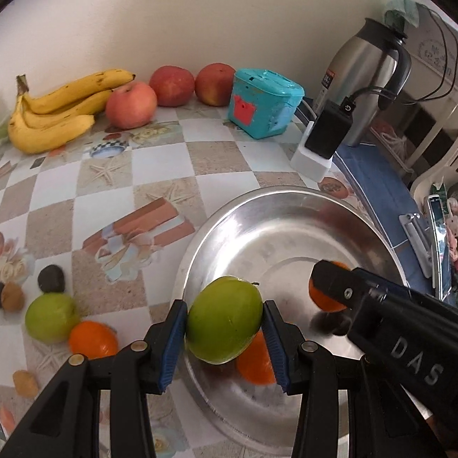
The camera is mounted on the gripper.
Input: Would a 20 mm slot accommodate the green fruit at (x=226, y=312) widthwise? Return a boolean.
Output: false
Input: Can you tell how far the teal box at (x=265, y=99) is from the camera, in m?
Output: roughly 0.212 m
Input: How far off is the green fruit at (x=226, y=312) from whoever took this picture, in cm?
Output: roughly 9.8 cm
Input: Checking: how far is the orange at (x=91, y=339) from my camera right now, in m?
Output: roughly 0.113 m
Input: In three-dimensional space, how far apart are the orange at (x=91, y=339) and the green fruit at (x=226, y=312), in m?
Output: roughly 0.093 m
